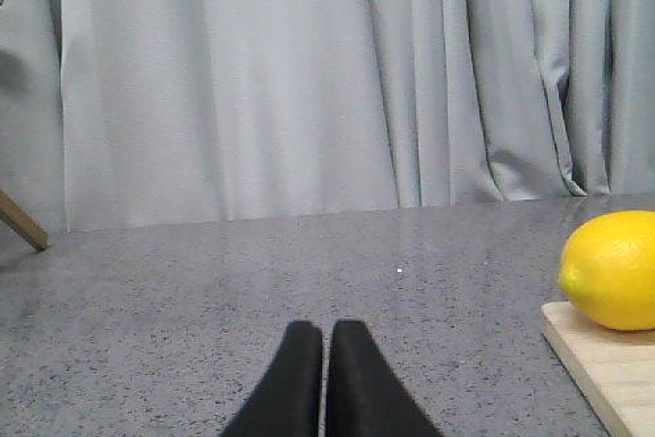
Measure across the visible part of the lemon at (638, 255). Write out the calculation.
Actual size ≈ 6.5 cm
Edge pixels: (638, 210), (638, 330)
Apparent size = 330 - 210 = 120 px
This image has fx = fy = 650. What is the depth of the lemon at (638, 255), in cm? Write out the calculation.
Depth = focal length · actual size / apparent size = 650 · 6.5 / 120 = 35.2 cm
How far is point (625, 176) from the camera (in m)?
0.72
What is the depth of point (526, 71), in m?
0.69
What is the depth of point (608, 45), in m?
0.69
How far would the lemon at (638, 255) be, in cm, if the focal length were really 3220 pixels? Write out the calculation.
Depth = focal length · actual size / apparent size = 3220 · 6.5 / 120 = 174.4 cm
